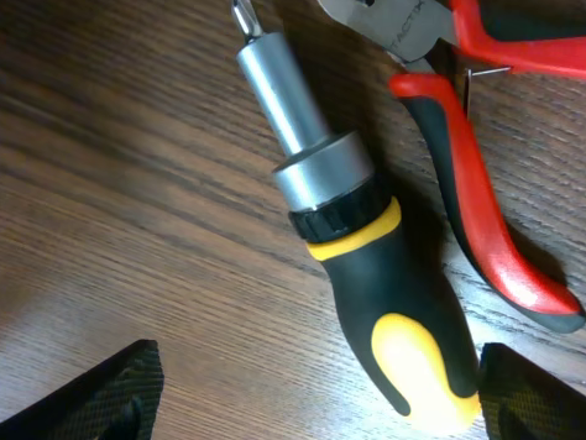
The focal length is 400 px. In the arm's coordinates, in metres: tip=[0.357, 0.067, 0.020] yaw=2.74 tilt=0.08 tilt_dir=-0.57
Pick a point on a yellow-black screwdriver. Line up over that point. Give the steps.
Yellow-black screwdriver: pixel (412, 345)
Spot straight below the gripper: (326, 289)
Error right in the image ≈ 0.021 m
Error up in the image ≈ 0.007 m, after correcting for the viewing angle (in raw pixels, the point is below the landing spot)
Image right, in the arm's axes = (cos(yaw), sin(yaw)) = (cos(2.74), sin(2.74)) = (-0.920, 0.391)
Image up, in the arm's axes = (-sin(yaw), cos(yaw)) = (-0.391, -0.920)
Move = error right × image right + error up × image up = 0.021 × (-0.920, 0.391) + 0.007 × (-0.391, -0.920) = (-0.022, 0.002) m
Target = tip + move = (0.357, 0.067) + (-0.022, 0.002) = (0.335, 0.069) m
Distance to move = √((-0.022)² + 0.002²) = 0.022 m
Lined up to begin with (within 0.02 m)? 0.022 ≥ 0.02, so no
